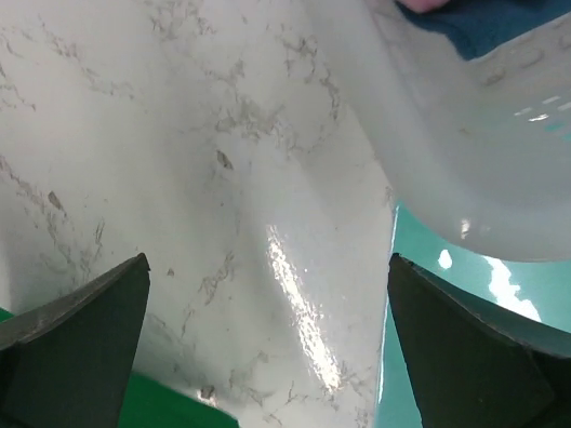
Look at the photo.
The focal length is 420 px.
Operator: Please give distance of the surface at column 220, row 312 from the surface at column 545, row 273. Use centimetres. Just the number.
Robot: 17.5
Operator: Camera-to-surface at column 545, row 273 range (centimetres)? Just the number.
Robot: 20.2
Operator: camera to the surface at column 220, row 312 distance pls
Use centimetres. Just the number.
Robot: 25.8
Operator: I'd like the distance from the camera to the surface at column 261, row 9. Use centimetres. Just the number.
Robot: 21.5
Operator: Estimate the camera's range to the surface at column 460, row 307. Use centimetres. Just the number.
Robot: 9.8
